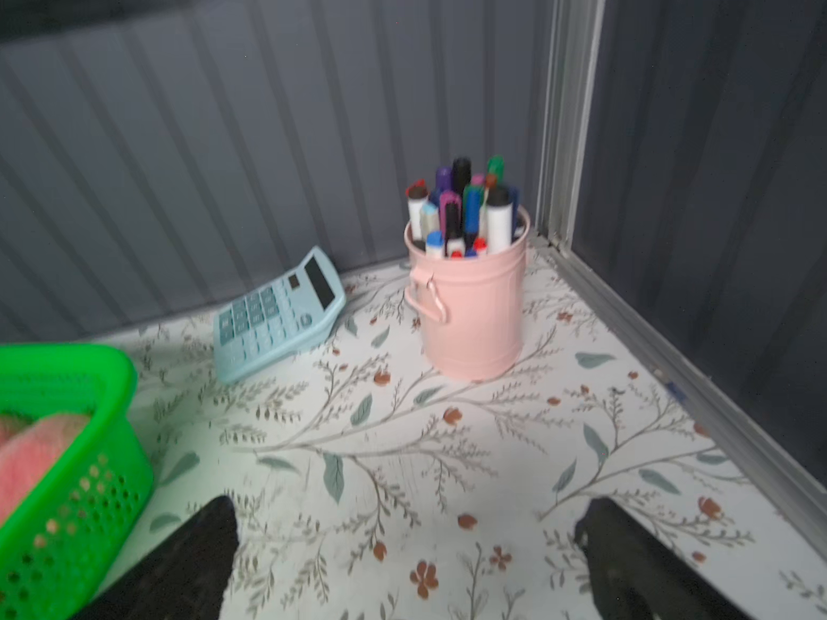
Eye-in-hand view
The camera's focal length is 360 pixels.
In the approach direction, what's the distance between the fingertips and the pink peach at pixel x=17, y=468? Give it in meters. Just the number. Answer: 0.101
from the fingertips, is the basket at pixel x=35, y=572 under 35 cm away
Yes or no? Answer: yes
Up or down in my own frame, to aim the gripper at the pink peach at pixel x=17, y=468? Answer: down
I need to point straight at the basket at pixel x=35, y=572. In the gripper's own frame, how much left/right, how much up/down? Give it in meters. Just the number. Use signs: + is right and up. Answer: (-0.200, -0.109)
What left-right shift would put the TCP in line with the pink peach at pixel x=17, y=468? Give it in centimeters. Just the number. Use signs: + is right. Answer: -26.1
